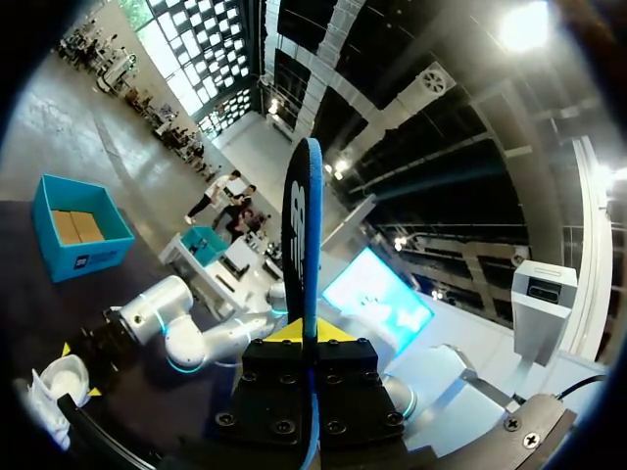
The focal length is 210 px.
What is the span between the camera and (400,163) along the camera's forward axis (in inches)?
216.67

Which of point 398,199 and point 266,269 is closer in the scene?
point 266,269

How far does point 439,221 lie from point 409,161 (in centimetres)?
210.9

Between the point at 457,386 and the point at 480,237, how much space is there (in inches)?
239.84

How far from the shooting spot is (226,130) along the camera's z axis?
780.1 centimetres

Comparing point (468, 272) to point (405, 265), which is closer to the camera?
point (468, 272)

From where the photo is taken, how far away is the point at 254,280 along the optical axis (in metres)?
4.147

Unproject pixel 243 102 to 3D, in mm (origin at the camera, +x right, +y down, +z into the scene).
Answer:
(-3168, -6383, 7689)

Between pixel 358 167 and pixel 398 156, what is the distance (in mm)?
2018

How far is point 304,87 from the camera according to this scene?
562.2cm

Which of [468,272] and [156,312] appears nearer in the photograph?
[156,312]

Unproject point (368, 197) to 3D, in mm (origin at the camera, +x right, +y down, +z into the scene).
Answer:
(2132, -1597, 7450)

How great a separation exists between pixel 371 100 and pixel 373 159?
2178mm

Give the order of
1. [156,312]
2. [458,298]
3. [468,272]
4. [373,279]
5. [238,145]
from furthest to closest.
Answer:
1. [238,145]
2. [458,298]
3. [468,272]
4. [373,279]
5. [156,312]

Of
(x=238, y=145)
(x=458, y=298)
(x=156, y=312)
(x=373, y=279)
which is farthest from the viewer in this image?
(x=238, y=145)

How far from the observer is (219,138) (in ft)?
25.411

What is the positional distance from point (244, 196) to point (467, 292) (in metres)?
8.098

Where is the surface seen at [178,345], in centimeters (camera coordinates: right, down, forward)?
(-27.4, 21.7, 32.2)

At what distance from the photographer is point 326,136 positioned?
7030 millimetres

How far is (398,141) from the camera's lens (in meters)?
4.968

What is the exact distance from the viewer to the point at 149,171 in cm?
342.9

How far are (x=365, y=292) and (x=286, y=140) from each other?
8116mm

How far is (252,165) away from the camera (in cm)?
792.9
